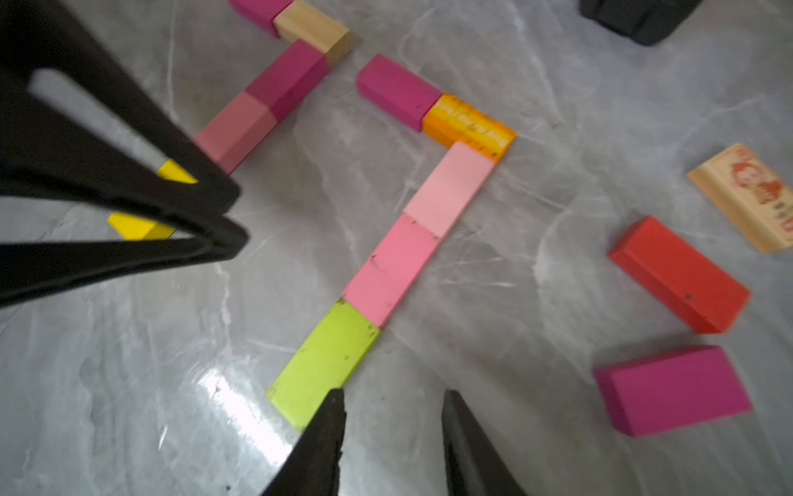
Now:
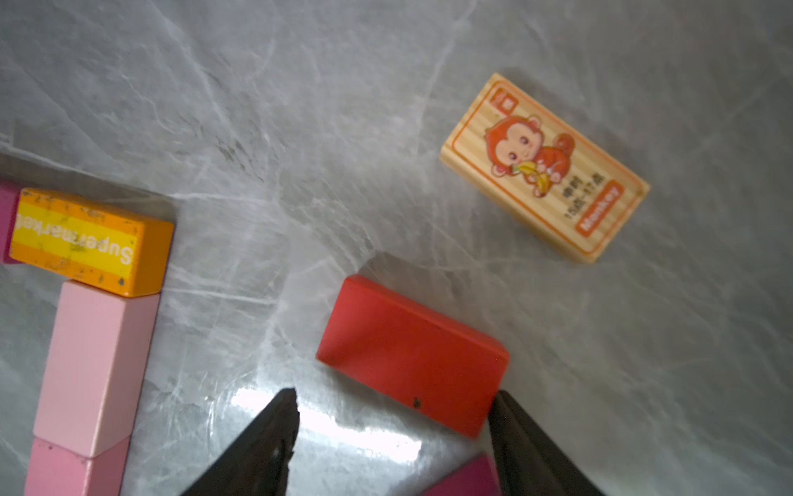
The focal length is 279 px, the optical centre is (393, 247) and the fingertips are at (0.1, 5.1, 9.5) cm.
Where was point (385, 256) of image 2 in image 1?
[642, 210]
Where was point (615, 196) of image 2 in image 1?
out of view
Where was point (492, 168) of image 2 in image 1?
[734, 181]
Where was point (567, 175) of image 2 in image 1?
[777, 199]
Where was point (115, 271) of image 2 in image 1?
[492, 148]
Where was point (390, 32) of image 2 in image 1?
[663, 109]
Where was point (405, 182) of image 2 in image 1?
[660, 178]
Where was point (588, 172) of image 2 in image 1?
[789, 202]
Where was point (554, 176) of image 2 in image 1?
[770, 196]
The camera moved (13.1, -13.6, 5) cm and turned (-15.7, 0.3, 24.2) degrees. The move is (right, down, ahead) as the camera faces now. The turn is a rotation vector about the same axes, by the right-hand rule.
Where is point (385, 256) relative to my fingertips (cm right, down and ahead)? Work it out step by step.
Same point in image 1: (642, 210)
Lens distortion: small
With the camera's turn undone = (642, 210) rotated by (15.7, -0.3, -24.2) degrees = (614, 13)
Parallax in y = 13 − 256 = -243 px
Pixels from centre = 13 − 247 = -234 px
Depth = (focal length × move down − pixels from centre × move ahead) / parallax = (279 × (-13.6) − (-234) × 5) / (-243) = (-3794.4 − (-1170)) / (-243) = -2624.4 / (-243) = 10.8 cm
Right of the camera = (x − centre x) × depth / focal length = (385 − 393) × 10.8 / 279 = -0.3 cm
Down from the camera = (y − centre y) × depth / focal length = (256 − 247) × 10.8 / 279 = 0.3 cm
Offset = (right, down, depth) − fingertips = (-0.3, 0.3, 10.8) − (0.1, 5.1, 9.5) = (-0.4, -4.8, 1.3) cm
Between the fingers? no
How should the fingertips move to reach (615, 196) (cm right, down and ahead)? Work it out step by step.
Same point in image 1: out of view, so can't triangulate
Depth by eye ≈ 8.8 cm
Right of the camera = (x − centre x) × depth / focal length = (615 − 393) × 8.8 / 279 = 7.0 cm
Down from the camera = (y − centre y) × depth / focal length = (196 − 247) × 8.8 / 279 = -1.6 cm
Offset = (right, down, depth) − fingertips = (7.0, -1.6, 8.8) − (0.1, 5.1, 9.5) = (6.9, -6.7, -0.7) cm
Between the fingers? no
